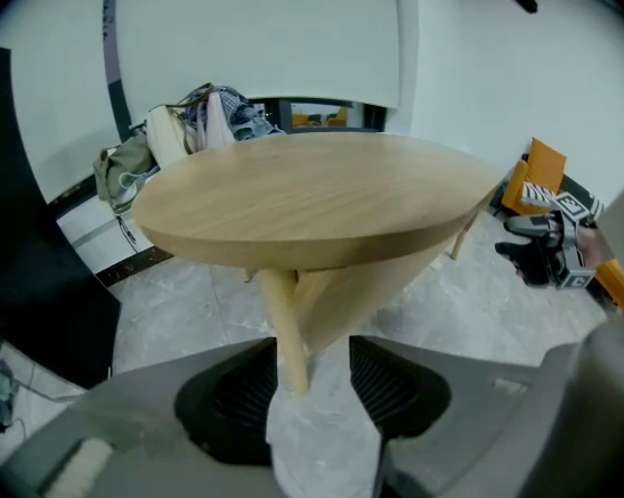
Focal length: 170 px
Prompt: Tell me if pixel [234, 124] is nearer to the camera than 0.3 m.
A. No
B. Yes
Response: A

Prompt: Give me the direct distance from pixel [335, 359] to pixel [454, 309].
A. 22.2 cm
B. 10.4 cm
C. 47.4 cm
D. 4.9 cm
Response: C

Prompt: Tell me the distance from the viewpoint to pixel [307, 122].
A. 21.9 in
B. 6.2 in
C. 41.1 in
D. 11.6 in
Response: C

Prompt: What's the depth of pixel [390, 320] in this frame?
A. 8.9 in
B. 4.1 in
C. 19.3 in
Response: C

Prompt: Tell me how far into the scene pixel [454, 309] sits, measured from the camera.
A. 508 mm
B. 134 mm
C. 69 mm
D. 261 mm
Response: A

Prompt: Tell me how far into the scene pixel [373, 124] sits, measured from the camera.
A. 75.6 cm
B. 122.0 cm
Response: B

